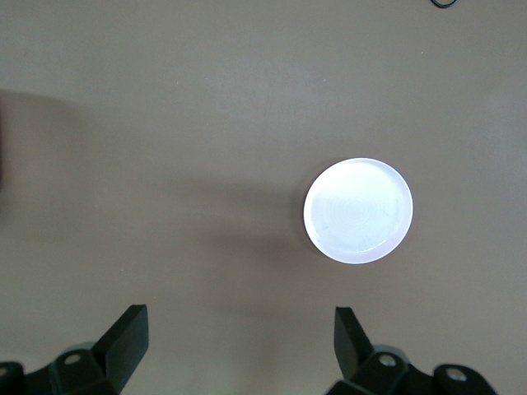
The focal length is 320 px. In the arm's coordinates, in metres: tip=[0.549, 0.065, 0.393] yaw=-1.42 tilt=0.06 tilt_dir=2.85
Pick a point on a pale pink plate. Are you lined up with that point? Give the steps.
Pale pink plate: at (357, 209)
Going straight down, the gripper lands at: (262, 194)
Offset right in the picture ≈ 0.166 m
Offset up in the picture ≈ -0.026 m
Picture right, in the arm's axes = (cos(yaw), sin(yaw)) = (cos(-1.42), sin(-1.42)) = (0.150, -0.989)
Picture up, in the arm's axes = (-sin(yaw), cos(yaw)) = (0.989, 0.150)
Move = offset right × picture right + offset up × picture up = 0.166 × (0.150, -0.989) + (-0.026) × (0.989, 0.150) = (-0.001, -0.168) m
Target = tip + move = (0.549, 0.065) + (-0.001, -0.168) = (0.548, -0.103) m
Length of the move = √((-0.001)² + (-0.168)²) = 0.168 m
Lined up (within 0.02 m)? 0.168 ≥ 0.02, so no
